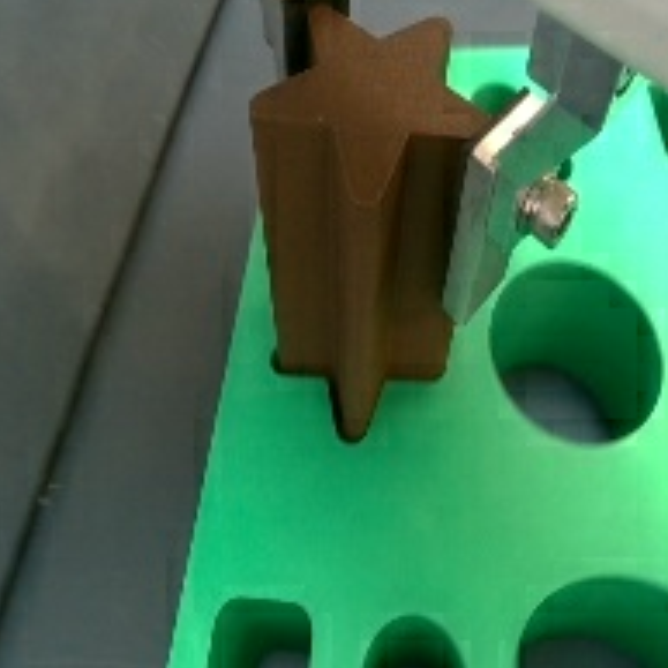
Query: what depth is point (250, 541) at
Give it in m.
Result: 0.148 meters
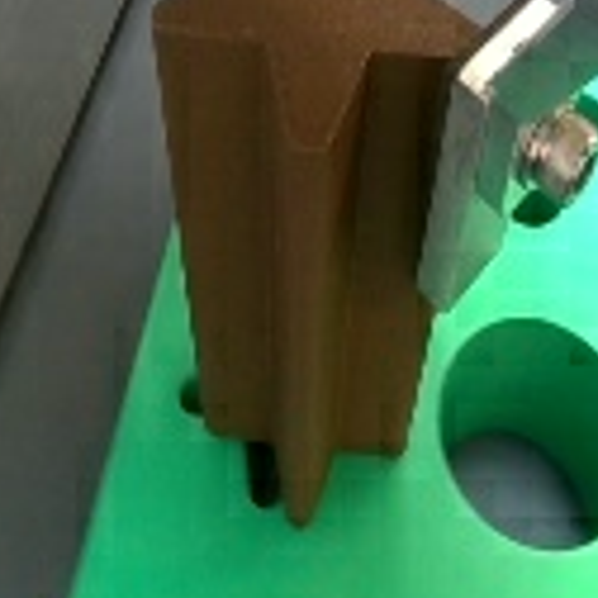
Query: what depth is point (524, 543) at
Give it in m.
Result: 0.230 meters
